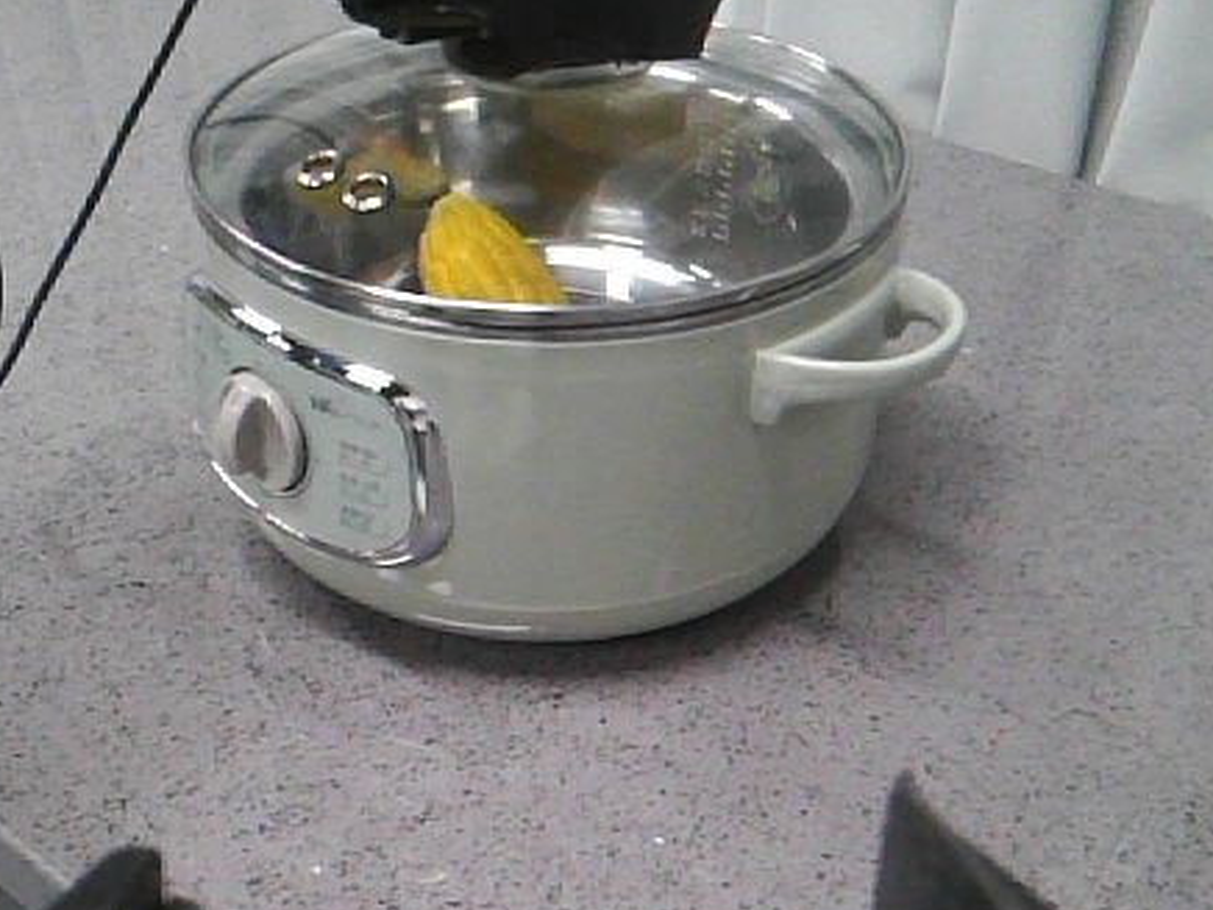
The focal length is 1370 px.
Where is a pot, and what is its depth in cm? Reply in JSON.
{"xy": [599, 466], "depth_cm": 39.9}
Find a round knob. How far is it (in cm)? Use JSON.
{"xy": [260, 441], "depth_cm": 42.1}
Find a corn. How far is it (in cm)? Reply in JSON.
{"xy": [474, 251], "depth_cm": 49.7}
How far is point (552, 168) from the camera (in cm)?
56.4
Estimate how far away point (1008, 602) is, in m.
0.490
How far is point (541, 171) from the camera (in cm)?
56.5
